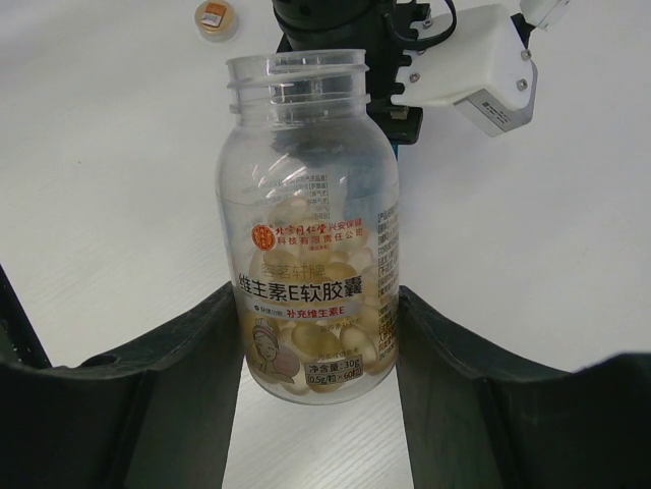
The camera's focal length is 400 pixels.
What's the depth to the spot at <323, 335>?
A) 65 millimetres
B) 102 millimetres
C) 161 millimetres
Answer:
B
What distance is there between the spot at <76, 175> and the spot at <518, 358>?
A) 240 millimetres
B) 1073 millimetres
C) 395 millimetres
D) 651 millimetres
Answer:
C
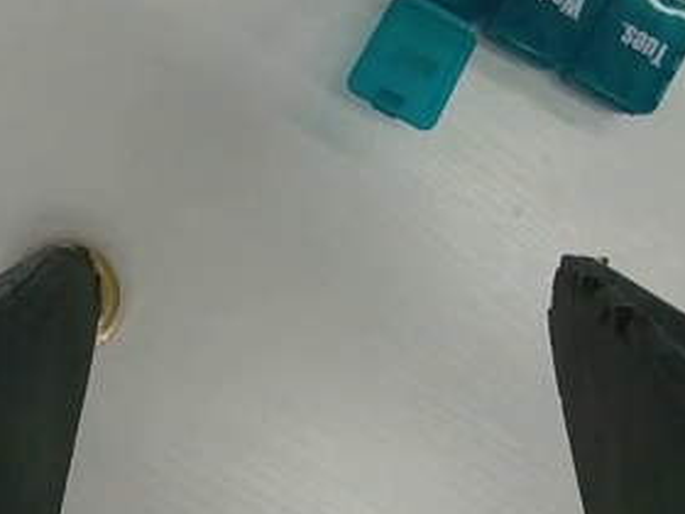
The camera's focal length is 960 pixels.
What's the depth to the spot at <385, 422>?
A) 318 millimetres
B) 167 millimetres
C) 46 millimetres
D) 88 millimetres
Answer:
A
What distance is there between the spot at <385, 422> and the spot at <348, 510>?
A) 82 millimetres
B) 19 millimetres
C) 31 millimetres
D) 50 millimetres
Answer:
C
